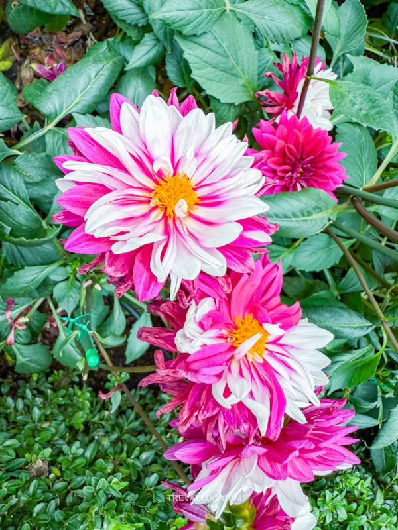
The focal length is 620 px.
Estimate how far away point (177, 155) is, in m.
0.37
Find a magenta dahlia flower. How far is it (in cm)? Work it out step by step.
Pixel: (160, 195)
Edge pixels: (57, 163), (274, 229)
Size in pixels = √((274 − 57)² + (229 − 163)²) = 227 px
True size ≈ 13.0 cm
Depth = focal length × true size ÷ size in pixels = 620 × 13.0 ÷ 227 = 35.5 cm
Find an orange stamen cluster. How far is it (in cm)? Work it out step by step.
Pixel: (174, 193)
Edge pixels: (152, 197), (194, 191)
Size in pixels = √((194 − 152)² + (197 − 191)²) = 42 px
True size ≈ 2.5 cm
Depth = focal length × true size ÷ size in pixels = 620 × 2.5 ÷ 42 = 36.9 cm
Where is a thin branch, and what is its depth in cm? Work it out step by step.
Pixel: (140, 410)
Edge pixels: (93, 333), (188, 484)
Size in pixels = √((188 − 93)² + (484 − 333)²) = 178 px
True size ≈ 14.0 cm
Depth = focal length × true size ÷ size in pixels = 620 × 14.0 ÷ 178 = 48.8 cm
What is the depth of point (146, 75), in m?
0.50
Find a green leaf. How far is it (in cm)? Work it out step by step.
Pixel: (79, 87)
Edge pixels: (42, 112), (121, 57)
Size in pixels = √((121 − 42)² + (112 − 57)²) = 96 px
True size ≈ 7.5 cm
Depth = focal length × true size ÷ size in pixels = 620 × 7.5 ÷ 96 = 48.4 cm
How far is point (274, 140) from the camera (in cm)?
44.0
